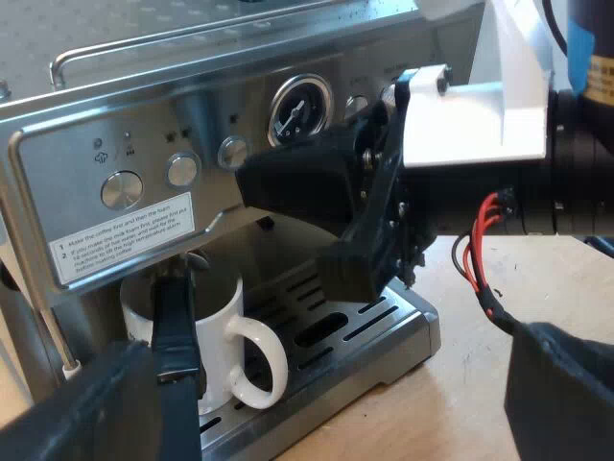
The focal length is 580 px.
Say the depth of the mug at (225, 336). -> 38.6 cm
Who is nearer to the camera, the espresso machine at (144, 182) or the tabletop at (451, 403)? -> the espresso machine
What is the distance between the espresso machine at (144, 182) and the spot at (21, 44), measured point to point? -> 8.0 cm
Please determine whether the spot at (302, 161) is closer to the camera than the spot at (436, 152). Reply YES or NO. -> NO
